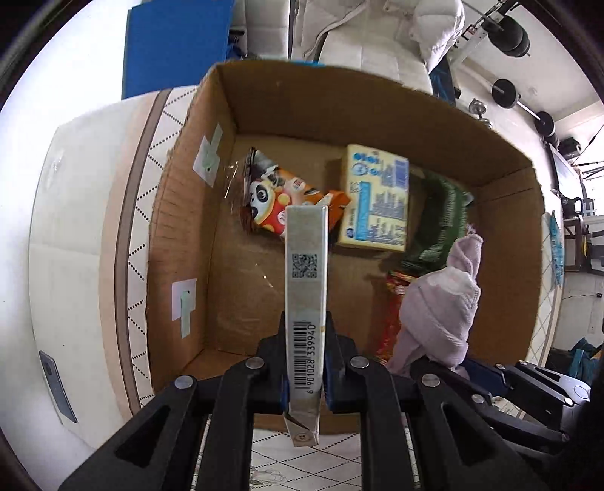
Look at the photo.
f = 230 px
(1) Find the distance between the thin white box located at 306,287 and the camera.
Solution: I'd estimate 7.1cm.
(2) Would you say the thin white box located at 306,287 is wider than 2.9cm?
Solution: no
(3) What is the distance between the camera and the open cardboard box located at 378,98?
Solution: Depth: 14.6cm.
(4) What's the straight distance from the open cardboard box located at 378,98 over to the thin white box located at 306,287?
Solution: Estimated: 16.5cm.
